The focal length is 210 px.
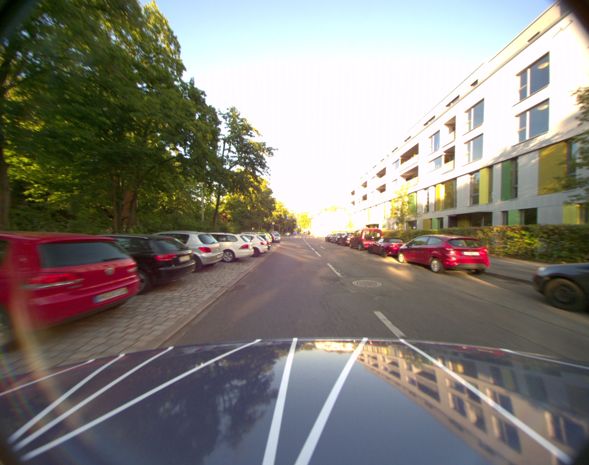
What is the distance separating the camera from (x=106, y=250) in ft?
12.2

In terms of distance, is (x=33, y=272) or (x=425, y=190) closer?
(x=33, y=272)

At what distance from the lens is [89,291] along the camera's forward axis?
3.06 m

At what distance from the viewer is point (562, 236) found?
957 cm

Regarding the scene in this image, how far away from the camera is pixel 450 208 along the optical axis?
25.0 meters

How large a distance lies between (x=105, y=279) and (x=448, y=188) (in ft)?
102

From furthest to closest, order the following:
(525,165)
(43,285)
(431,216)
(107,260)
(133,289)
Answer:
(431,216), (525,165), (133,289), (107,260), (43,285)

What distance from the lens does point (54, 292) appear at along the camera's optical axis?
2716 mm

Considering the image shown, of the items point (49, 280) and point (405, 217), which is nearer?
point (49, 280)

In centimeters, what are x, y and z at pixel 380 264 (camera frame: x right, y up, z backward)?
(431, -152, -1054)

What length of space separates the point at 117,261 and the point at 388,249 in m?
12.1

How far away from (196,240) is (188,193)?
120 ft

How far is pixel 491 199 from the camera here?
663 inches

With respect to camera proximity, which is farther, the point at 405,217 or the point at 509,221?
the point at 405,217

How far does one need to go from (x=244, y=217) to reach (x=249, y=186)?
641 inches

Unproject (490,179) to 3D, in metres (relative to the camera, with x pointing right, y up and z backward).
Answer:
(15.82, 4.48, -16.76)

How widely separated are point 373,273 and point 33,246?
865 cm

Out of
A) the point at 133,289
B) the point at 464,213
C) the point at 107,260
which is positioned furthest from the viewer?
the point at 464,213

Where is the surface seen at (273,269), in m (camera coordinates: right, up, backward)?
(-1.00, -1.59, -9.50)

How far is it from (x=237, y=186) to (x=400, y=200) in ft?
64.0

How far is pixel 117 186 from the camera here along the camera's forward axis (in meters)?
10.4

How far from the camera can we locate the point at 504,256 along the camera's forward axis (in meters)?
11.6

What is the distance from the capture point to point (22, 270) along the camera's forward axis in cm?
260
